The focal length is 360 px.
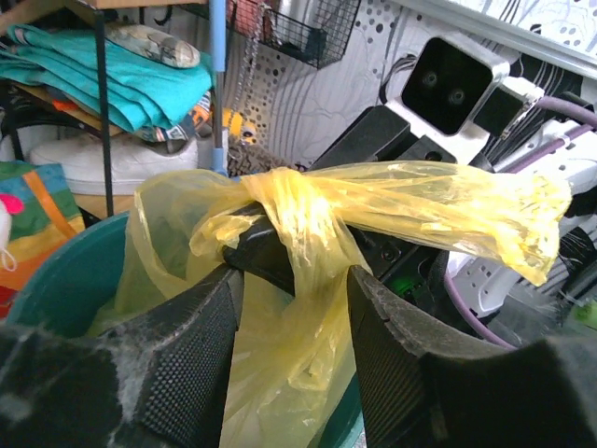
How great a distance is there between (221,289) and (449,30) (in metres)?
0.74

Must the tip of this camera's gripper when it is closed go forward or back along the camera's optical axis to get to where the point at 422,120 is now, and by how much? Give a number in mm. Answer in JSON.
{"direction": "forward", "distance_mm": 59}

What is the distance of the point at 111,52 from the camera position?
538 millimetres

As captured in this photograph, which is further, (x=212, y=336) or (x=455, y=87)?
(x=455, y=87)

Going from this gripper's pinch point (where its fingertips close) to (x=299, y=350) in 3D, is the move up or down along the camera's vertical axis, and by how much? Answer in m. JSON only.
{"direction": "down", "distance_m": 0.036}

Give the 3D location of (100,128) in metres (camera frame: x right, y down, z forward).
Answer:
(-0.278, -0.142, 0.504)

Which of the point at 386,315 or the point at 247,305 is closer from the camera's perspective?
the point at 386,315

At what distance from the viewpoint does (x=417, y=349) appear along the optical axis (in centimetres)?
6.6

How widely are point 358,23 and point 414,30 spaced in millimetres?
113

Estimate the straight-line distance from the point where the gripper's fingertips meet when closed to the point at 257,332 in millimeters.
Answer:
39

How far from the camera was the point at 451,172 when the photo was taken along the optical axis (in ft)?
0.50

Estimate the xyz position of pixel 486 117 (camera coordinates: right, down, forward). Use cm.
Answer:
(10.8, -6.4, 20.6)

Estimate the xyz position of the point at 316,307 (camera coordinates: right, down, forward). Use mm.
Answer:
(8, 32, 149)

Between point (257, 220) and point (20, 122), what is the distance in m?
0.67

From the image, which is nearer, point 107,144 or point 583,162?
point 583,162

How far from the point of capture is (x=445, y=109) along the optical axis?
0.20m

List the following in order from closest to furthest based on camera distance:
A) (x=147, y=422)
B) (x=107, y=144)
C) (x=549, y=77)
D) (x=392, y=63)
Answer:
1. (x=147, y=422)
2. (x=107, y=144)
3. (x=549, y=77)
4. (x=392, y=63)

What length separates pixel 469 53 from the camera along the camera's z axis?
0.607ft

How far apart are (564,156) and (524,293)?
59.3cm

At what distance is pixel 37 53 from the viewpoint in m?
0.51

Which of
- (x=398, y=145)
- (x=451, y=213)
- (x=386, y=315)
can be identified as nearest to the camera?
(x=386, y=315)

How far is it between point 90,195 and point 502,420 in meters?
0.70

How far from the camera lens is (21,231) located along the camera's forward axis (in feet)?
1.75

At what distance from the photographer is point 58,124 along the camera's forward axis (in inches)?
24.23

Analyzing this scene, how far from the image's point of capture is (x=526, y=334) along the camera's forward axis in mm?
731

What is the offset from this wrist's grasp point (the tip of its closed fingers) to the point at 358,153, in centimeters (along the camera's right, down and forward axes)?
(3.2, -5.4, 3.5)

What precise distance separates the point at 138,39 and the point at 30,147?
0.885 feet
